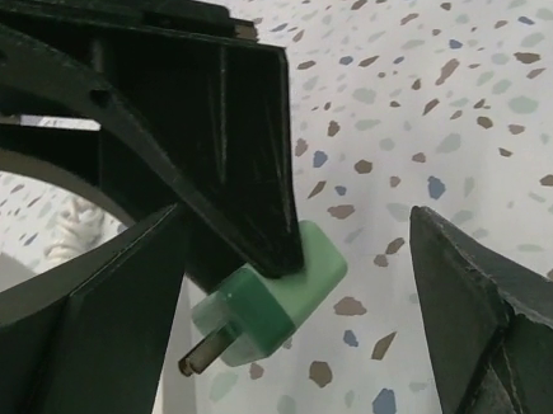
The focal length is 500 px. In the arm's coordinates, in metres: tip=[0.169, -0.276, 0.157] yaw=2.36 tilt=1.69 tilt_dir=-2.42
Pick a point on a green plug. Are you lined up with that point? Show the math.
Green plug: at (273, 306)
Where the gripper would land if lowered vertically: (444, 395)
Gap right in the image ≈ -0.019 m
Gap up in the image ≈ -0.013 m (as if seen from straight overhead; perspective puts the point's pixel above the landing spot)
Image right, in the arm's axes = (cos(yaw), sin(yaw)) = (cos(2.36), sin(2.36)) = (-0.710, 0.704)
Image up, in the arm's axes = (-sin(yaw), cos(yaw)) = (-0.704, -0.710)
Move = gap right × image right + gap up × image up = -0.019 × (-0.710, 0.704) + (-0.013) × (-0.704, -0.710) = (0.023, -0.004) m
Target = tip + move = (0.169, -0.276) + (0.023, -0.004) = (0.192, -0.280) m
Length of the move = √(0.023² + (-0.004)²) = 0.023 m
Lined up (within 0.02 m)? 0.023 ≥ 0.02, so no
